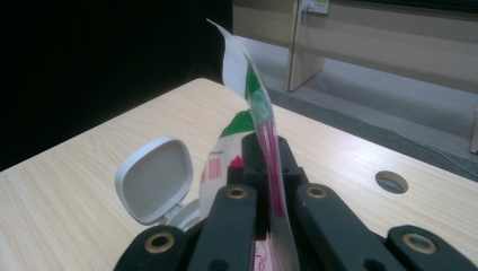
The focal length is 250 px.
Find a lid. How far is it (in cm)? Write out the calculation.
Pixel: (153, 177)
Endpoints: (123, 205), (187, 151)
Size in the image = √((187 - 123)² + (205 - 151)²) = 84 px
Real size ≈ 7.6 cm
Distance = focal length × real size / size in the image = 250 × 7.6 / 84 = 22.6 cm
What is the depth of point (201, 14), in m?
1.32
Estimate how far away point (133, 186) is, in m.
0.20
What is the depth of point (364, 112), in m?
1.82
